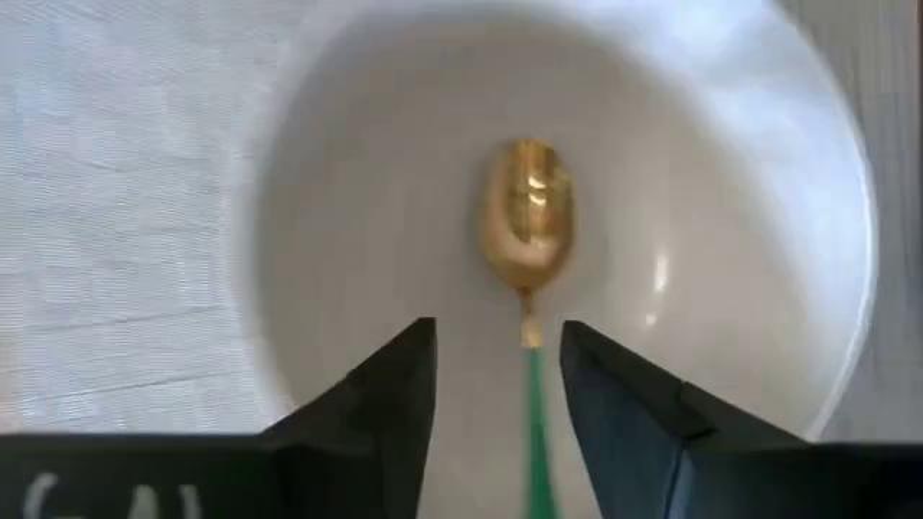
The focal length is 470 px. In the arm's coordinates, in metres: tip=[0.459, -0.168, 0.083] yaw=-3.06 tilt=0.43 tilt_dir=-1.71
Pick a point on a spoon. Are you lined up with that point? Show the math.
Spoon: at (528, 274)
Going straight down, the gripper lands at: (475, 328)
Gap right in the image ≈ 0.017 m
Gap up in the image ≈ 0.019 m
Image right, in the arm's axes = (cos(yaw), sin(yaw)) = (cos(-3.06), sin(-3.06)) = (-0.997, -0.082)
Image up, in the arm's axes = (-sin(yaw), cos(yaw)) = (0.082, -0.997)
Move = gap right × image right + gap up × image up = 0.017 × (-0.997, -0.082) + 0.019 × (0.082, -0.997) = (-0.015, -0.020) m
Target = tip + move = (0.459, -0.168) + (-0.015, -0.020) = (0.444, -0.188) m
Length of the move = √((-0.015)² + (-0.020)²) = 0.025 m
Lined up (within 0.02 m)? 0.025 ≥ 0.02, so no
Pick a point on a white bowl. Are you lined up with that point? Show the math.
White bowl: at (346, 173)
Going straight down, the gripper lands at: (475, 328)
Gap right in the image ≈ -0.047 m
Gap up in the image ≈ 0.056 m
Image right, in the arm's axes = (cos(yaw), sin(yaw)) = (cos(-3.06), sin(-3.06)) = (-0.997, -0.082)
Image up, in the arm's axes = (-sin(yaw), cos(yaw)) = (0.082, -0.997)
Move = gap right × image right + gap up × image up = -0.047 × (-0.997, -0.082) + 0.056 × (0.082, -0.997) = (0.051, -0.052) m
Target = tip + move = (0.459, -0.168) + (0.051, -0.052) = (0.510, -0.220) m
Length of the move = √(0.051² + (-0.052)²) = 0.073 m
Lined up (within 0.02 m)? 0.073 ≥ 0.02, so no
